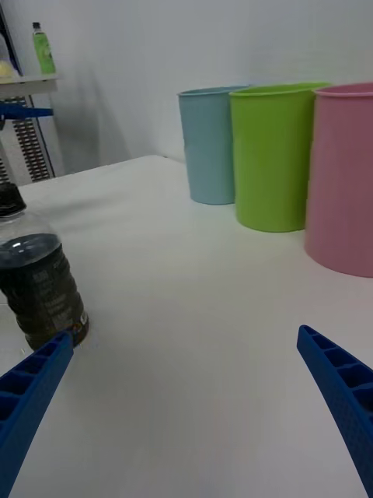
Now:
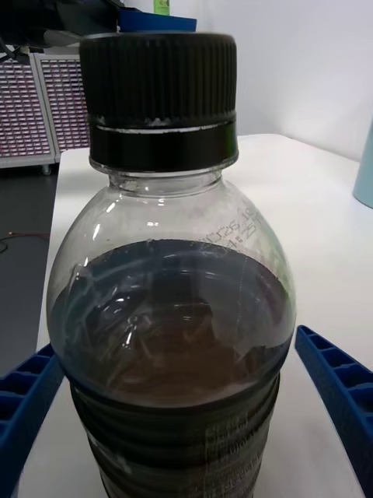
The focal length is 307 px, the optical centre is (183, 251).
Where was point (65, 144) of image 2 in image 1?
out of view
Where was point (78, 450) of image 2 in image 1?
[14, 339]
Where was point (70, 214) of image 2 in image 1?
out of view
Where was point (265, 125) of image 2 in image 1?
[147, 148]
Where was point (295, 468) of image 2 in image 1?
[111, 321]
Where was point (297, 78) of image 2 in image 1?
[157, 112]
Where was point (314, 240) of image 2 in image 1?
[153, 227]
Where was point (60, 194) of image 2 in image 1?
out of view
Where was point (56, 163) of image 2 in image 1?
out of view
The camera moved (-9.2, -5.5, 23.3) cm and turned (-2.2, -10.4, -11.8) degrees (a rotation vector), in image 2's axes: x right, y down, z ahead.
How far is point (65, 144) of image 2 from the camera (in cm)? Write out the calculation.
Match in image 1: out of view, so can't triangulate
Estimated depth ~ 294.3 cm
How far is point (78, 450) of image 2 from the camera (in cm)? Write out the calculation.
Match in image 1: (14, 339)
Lens distortion: small
Corrected for the turn = (14, 339) rotated by (2.2, 10.4, 11.8) degrees = (70, 292)
Shift in y = 292 - 450 = -158 px
Pixels from centre = 292 - 251 = 41 px
Depth = (focal length * move down - pixels from centre * move ahead) / shift = (307 * (-5.5) - 41 * 23.3) / (-158) = (-1688.5 - 955.3) / (-158) = -2643.8 / (-158) = 16.7 cm
